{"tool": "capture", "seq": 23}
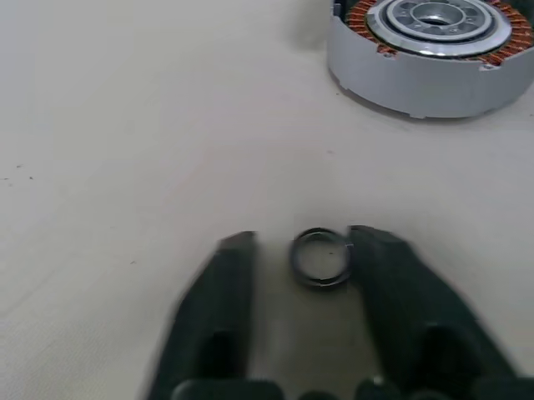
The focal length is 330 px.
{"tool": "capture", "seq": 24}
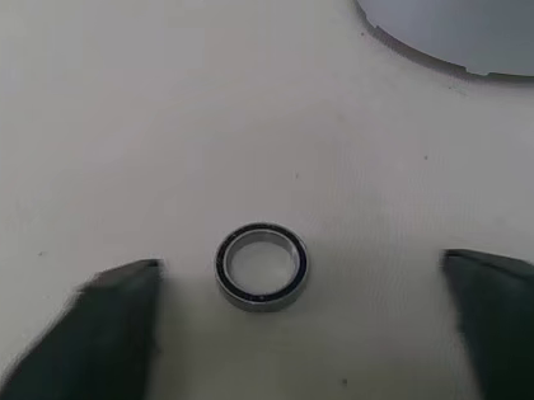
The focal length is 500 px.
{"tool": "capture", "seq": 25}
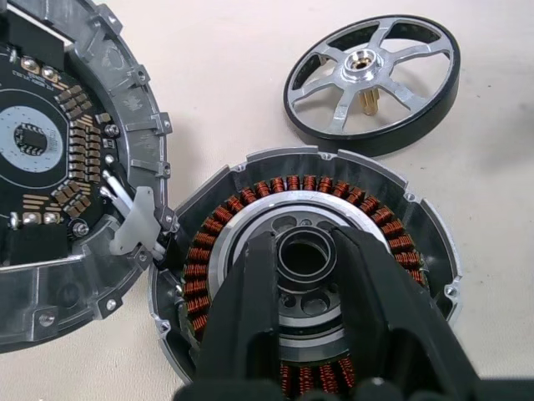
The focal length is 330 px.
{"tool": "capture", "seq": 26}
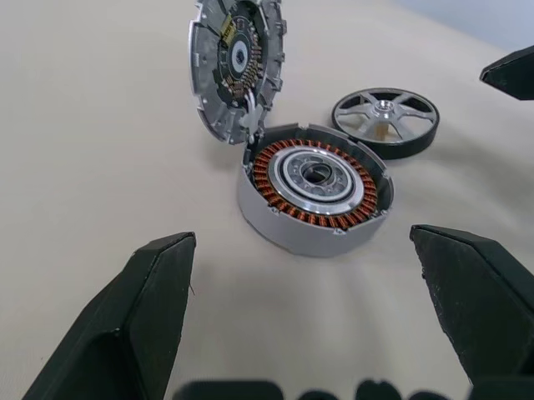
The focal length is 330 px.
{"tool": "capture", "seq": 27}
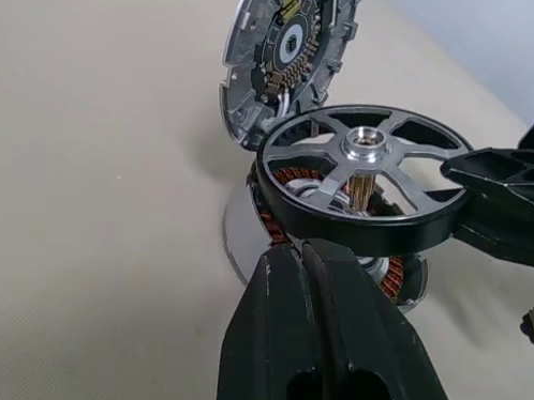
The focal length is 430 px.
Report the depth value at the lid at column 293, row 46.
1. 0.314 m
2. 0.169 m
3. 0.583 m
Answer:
2. 0.169 m
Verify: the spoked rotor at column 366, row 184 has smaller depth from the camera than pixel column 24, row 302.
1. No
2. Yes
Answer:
1. No
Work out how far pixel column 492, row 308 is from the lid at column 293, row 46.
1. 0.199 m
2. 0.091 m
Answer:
1. 0.199 m
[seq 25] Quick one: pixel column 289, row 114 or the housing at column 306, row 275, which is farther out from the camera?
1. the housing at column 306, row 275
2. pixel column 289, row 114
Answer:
2. pixel column 289, row 114
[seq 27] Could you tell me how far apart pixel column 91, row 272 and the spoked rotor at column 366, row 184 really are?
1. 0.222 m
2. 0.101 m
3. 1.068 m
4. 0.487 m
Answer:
2. 0.101 m
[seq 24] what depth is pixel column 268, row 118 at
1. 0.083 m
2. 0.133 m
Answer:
2. 0.133 m
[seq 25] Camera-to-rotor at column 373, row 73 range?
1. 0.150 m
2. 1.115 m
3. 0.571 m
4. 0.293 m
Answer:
1. 0.150 m
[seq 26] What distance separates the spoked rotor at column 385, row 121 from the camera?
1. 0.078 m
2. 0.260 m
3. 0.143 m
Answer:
2. 0.260 m
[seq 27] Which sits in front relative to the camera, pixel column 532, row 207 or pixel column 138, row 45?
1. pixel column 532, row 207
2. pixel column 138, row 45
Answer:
1. pixel column 532, row 207
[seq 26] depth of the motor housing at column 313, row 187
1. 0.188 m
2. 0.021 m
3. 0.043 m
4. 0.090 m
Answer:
1. 0.188 m
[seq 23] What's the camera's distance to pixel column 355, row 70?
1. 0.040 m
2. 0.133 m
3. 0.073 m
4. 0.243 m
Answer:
2. 0.133 m
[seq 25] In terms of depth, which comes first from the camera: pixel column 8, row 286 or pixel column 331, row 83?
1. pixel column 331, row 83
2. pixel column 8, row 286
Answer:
2. pixel column 8, row 286
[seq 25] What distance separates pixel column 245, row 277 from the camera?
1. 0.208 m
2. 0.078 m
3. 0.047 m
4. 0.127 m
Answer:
2. 0.078 m
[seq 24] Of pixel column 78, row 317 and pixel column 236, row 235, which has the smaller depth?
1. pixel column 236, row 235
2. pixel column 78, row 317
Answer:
2. pixel column 78, row 317
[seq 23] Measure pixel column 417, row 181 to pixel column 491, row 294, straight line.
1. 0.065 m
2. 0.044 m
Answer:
2. 0.044 m
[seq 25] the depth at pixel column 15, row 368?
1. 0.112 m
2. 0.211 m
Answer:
1. 0.112 m
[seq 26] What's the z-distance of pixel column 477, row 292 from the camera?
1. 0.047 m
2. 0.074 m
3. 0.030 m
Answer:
2. 0.074 m
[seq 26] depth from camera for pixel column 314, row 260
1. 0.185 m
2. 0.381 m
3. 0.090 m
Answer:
1. 0.185 m
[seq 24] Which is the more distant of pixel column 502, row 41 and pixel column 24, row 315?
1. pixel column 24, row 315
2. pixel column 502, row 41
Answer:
2. pixel column 502, row 41
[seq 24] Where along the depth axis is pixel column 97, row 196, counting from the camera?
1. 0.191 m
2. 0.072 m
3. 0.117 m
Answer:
3. 0.117 m
